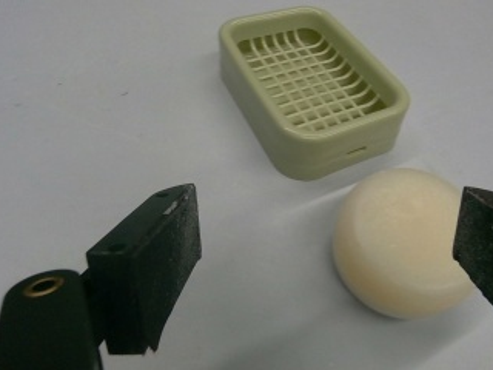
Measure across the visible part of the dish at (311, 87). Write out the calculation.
True size ≈ 9.0 cm
Edges: (248, 121), (367, 50)
Size in pixels = √((367 − 248)² + (121 − 50)²) = 139 px
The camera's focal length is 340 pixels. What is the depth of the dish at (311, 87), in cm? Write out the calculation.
Depth = focal length × true size ÷ size in pixels = 340 × 9.0 ÷ 139 = 22.0 cm
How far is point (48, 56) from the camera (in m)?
0.23
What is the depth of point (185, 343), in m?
0.14
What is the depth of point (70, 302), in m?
0.06
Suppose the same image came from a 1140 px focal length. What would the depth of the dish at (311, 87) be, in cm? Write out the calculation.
Depth = focal length × true size ÷ size in pixels = 1140 × 9.0 ÷ 139 = 73.8 cm
